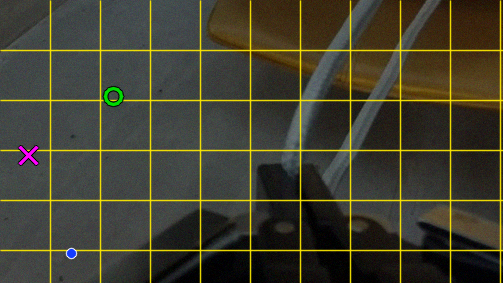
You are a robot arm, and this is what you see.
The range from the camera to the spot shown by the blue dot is 58.9 cm.
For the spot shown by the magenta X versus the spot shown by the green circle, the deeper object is the spot shown by the green circle.
